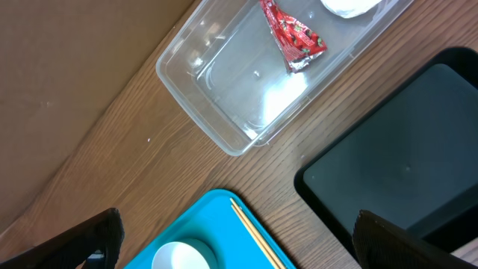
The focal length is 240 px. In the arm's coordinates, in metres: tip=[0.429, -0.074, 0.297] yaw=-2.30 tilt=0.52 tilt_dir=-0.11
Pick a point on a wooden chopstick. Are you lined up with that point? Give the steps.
Wooden chopstick: at (264, 246)
Going straight down, the gripper lands at: (298, 152)
Offset right in the image ≈ -0.053 m
Offset up in the image ≈ -0.157 m
Image right, in the arm's axes = (cos(yaw), sin(yaw)) = (cos(-2.30), sin(-2.30)) = (-0.666, -0.746)
Image up, in the arm's axes = (-sin(yaw), cos(yaw)) = (0.746, -0.666)
Move = offset right × image right + offset up × image up = -0.053 × (-0.666, -0.746) + (-0.157) × (0.746, -0.666) = (-0.082, 0.144) m
New position = tip + move = (0.429, -0.074) + (-0.082, 0.144) = (0.347, 0.070) m
Distance to move = √((-0.082)² + 0.144²) = 0.166 m
Lined up (within 0.02 m)? 0.166 ≥ 0.02, so no
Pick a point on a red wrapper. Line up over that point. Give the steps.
Red wrapper: at (301, 44)
Going straight down, the gripper lands at: (298, 152)
Offset right in the image ≈ 0.005 m
Offset up in the image ≈ 0.164 m
Image right, in the arm's axes = (cos(yaw), sin(yaw)) = (cos(-2.30), sin(-2.30)) = (-0.666, -0.746)
Image up, in the arm's axes = (-sin(yaw), cos(yaw)) = (0.746, -0.666)
Move = offset right × image right + offset up × image up = 0.005 × (-0.666, -0.746) + 0.164 × (0.746, -0.666) = (0.119, -0.113) m
New position = tip + move = (0.429, -0.074) + (0.119, -0.113) = (0.548, -0.187) m
Distance to move = √(0.119² + (-0.113)²) = 0.164 m
Lined up before the move (within 0.02 m)? 0.164 ≥ 0.02, so no
